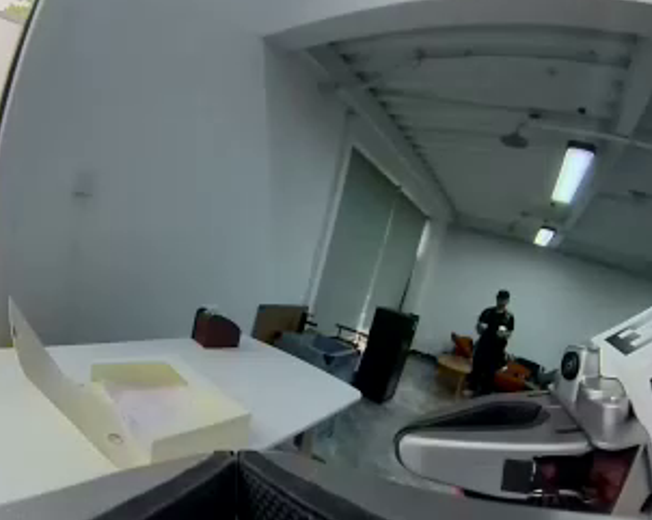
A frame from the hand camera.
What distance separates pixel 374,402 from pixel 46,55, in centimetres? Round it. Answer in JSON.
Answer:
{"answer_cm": 379}
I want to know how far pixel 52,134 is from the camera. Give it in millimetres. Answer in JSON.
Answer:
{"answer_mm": 935}
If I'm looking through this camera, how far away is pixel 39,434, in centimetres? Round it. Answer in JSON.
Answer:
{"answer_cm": 36}
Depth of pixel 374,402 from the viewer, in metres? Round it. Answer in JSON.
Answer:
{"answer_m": 3.38}
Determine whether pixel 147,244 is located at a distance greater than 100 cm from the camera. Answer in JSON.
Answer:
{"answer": true}
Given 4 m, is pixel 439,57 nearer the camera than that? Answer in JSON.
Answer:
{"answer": true}
